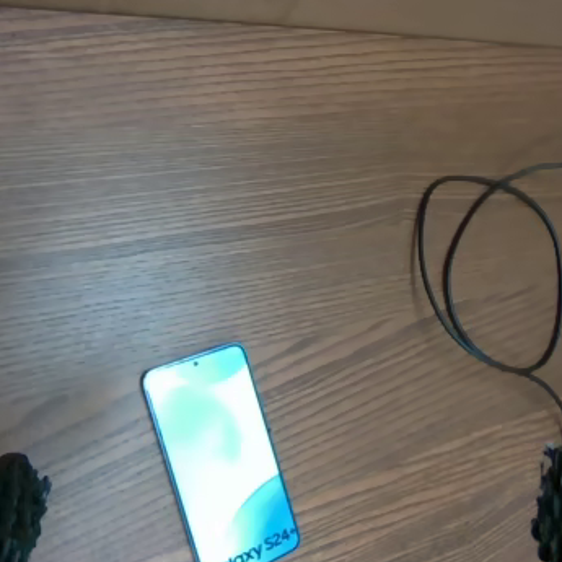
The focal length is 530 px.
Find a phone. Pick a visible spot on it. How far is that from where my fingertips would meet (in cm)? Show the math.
Where the fingertips would meet: pixel (289, 481), depth: about 9.5 cm
Phone: pixel (201, 391), depth: about 36.7 cm
Forward = object depth - fingertip depth = 36.7 - 9.5 = 27.2 cm
Right of the fingertips: about -6.4 cm
Down from the fingertips: about 3.4 cm
Straight-line distance = sqrt(forward^2 + right^2 + down^2) = sqrt(27.2^2 + (-6.4)^2 + 3.4^2) = 28.1 cm
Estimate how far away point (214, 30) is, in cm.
41.2
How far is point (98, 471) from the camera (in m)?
0.341
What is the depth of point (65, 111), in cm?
35.6
